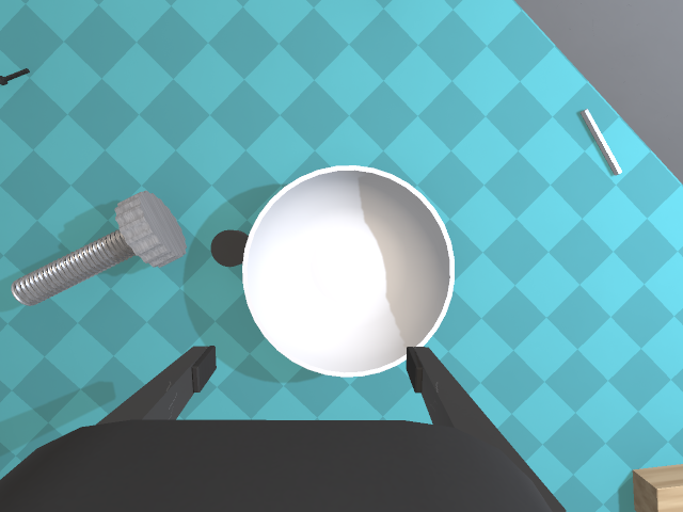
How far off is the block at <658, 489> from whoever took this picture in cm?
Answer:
27.0 centimeters
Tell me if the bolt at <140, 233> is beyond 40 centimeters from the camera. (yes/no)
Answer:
no
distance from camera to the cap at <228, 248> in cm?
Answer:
25.5 centimeters
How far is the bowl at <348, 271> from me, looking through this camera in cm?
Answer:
27.2 centimeters
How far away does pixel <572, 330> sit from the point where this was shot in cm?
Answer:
28.4 centimeters
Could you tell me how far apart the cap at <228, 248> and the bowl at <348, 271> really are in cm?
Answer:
8.5 centimeters
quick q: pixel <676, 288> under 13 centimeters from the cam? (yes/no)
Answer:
no
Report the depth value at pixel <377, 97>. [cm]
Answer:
26.9 centimeters
